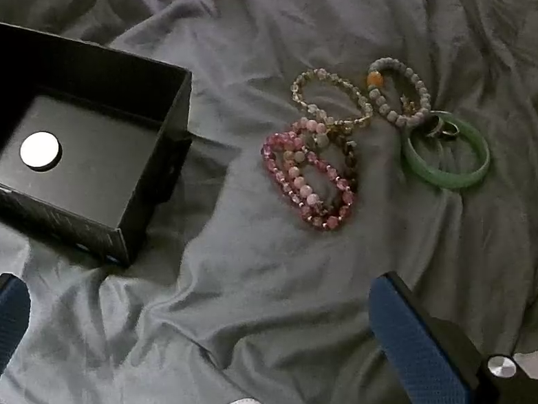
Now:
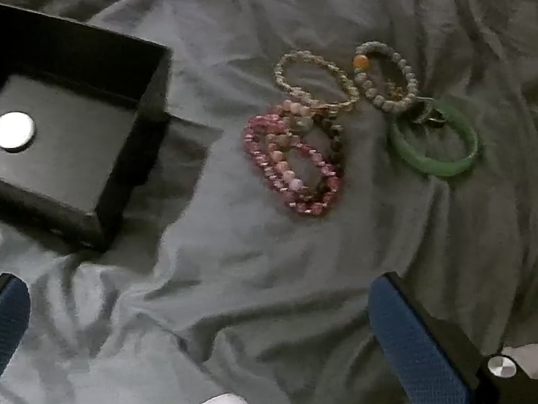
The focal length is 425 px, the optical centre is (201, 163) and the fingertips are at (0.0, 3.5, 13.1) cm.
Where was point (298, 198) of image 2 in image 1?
[314, 212]
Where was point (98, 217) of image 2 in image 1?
[122, 233]
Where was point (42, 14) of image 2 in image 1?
[65, 38]
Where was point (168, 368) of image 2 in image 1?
[190, 376]
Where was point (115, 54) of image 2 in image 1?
[137, 75]
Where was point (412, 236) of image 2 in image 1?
[424, 248]
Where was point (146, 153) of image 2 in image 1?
[169, 171]
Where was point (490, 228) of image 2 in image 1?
[500, 239]
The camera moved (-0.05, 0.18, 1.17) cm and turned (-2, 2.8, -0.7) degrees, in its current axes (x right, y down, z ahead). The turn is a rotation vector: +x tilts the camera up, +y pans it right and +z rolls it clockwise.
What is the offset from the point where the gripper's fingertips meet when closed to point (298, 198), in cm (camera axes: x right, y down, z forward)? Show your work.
Same point in image 1: (314, 212)
Lens distortion: small
With the camera's turn undone = (314, 212) rotated by (2, -2.8, 0.7) degrees = (291, 198)
Disparity in x = 291 - 298 = -7 px, too small to triangulate
Depth ≈ 25.1 cm
Right of the camera = (x - centre x) * depth / focal length = (298 - 201) * 25.1 / 425 = 5.7 cm
Down from the camera = (y - centre y) * depth / focal length = (198 - 163) * 25.1 / 425 = 2.1 cm
From the fingertips = (right, down, depth) - fingertips = (5.7, 2.1, 25.1) - (0.0, 3.5, 13.1) = (5.7, -1.4, 12.0) cm
Between the fingers? no
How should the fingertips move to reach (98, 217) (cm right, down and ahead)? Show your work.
Same point in image 1: (122, 233)
Lens distortion: small
With the camera's turn undone = (122, 233) rotated by (2, -2.8, 0.7) degrees = (100, 217)
Disparity in x = 100 - 98 = 2 px, too small to triangulate
Depth ≈ 20.4 cm
Right of the camera ≈ -5.1 cm
Down from the camera ≈ 2.7 cm
From the fingertips = (right, down, depth) - fingertips = (-5.1, 2.7, 20.4) - (0.0, 3.5, 13.1) = (-5.1, -0.8, 7.3) cm
Between the fingers? no
